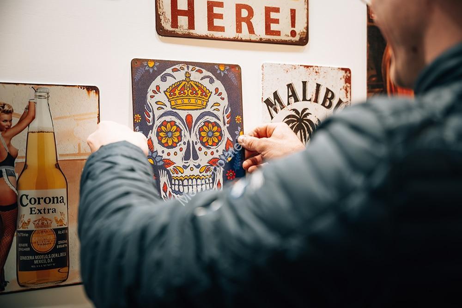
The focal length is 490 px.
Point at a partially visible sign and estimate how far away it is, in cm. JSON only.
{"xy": [304, 95], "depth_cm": 102.8}
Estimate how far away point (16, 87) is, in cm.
85.7
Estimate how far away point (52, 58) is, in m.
0.872
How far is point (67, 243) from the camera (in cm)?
88.7
